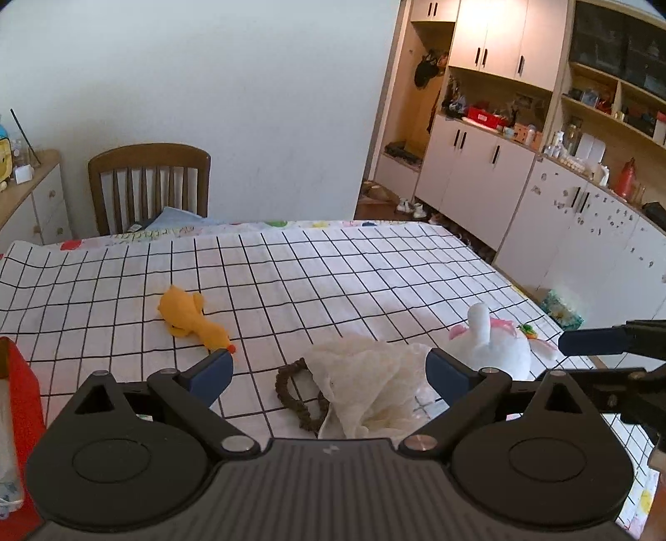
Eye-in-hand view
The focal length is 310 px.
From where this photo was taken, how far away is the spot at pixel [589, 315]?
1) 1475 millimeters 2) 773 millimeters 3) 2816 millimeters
1

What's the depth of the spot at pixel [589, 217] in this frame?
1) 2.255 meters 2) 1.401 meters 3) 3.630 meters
2

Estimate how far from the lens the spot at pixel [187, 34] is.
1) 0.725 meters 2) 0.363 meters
1

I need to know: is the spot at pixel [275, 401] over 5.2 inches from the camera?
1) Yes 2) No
1

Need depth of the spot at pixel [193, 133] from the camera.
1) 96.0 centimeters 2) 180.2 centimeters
1

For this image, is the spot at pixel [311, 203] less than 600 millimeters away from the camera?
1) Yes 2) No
2

